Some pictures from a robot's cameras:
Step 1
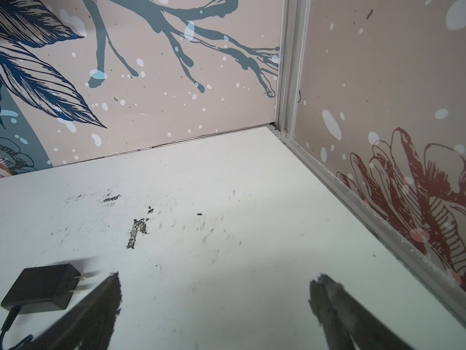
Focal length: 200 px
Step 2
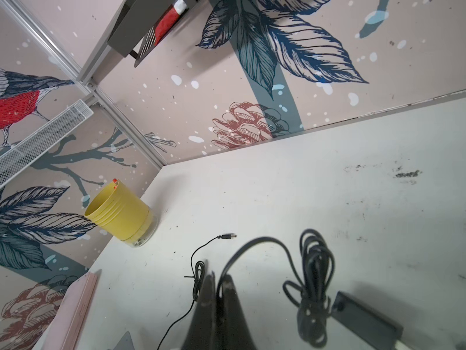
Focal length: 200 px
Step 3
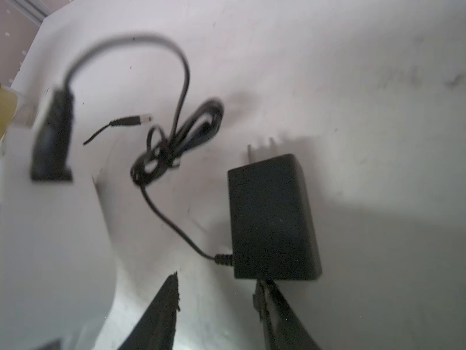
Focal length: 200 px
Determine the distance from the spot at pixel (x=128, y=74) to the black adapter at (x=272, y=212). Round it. 22 cm
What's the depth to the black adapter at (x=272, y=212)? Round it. 9 cm
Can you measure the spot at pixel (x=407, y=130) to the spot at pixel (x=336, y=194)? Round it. 4 cm
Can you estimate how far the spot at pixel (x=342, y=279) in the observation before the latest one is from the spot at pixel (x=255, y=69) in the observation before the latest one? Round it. 42 cm
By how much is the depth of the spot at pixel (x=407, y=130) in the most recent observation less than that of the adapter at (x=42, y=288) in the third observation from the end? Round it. 8 cm
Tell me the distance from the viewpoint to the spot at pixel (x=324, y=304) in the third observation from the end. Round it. 9 cm
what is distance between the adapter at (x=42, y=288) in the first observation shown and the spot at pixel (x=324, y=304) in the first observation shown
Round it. 25 cm
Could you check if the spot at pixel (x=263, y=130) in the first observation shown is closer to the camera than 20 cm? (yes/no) no
